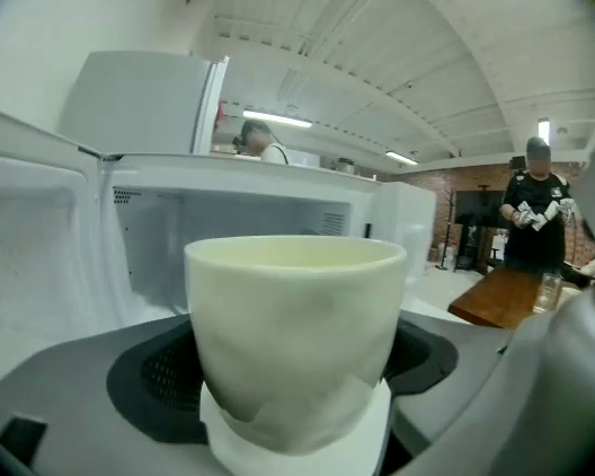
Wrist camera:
Operator: Is the surface at 406,109 at less than 370 cm from the camera? Answer yes or no.
Robot: Yes
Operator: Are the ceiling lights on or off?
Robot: The ceiling lights are on.
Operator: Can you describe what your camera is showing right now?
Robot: A pale cup is close up in front of the gripper, with an open white appliance behind it and people in a room with brick walls and ceiling lights.
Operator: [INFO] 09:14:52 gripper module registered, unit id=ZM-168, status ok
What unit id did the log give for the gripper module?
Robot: The unit id is ZM-168.
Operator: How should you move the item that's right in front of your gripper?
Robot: Grip it gently around its sides and keep it level in case there is something in it.
